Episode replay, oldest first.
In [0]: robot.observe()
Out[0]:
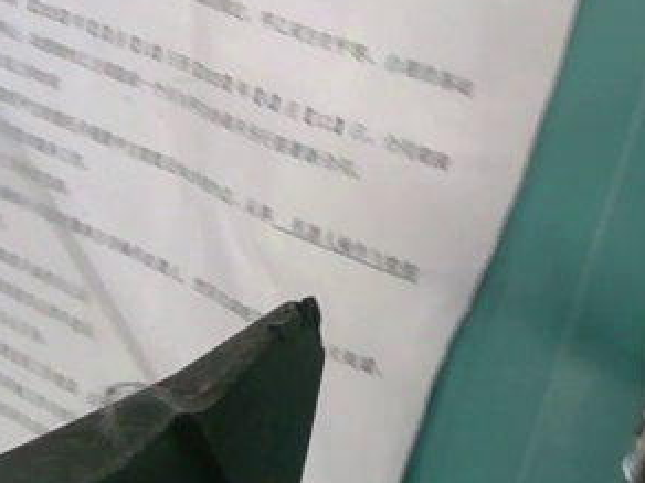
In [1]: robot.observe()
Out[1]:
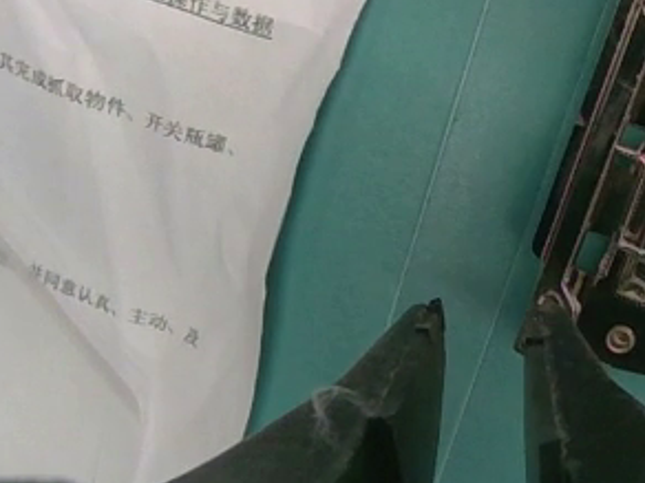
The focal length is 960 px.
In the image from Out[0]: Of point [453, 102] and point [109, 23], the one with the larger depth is point [109, 23].
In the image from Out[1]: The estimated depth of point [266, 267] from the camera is 20 cm.
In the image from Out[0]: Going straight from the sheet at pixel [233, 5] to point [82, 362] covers 11 cm.
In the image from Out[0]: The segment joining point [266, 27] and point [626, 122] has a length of 9 cm.
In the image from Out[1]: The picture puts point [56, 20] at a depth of 20 cm.
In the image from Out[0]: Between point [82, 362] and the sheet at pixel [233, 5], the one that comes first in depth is the sheet at pixel [233, 5].
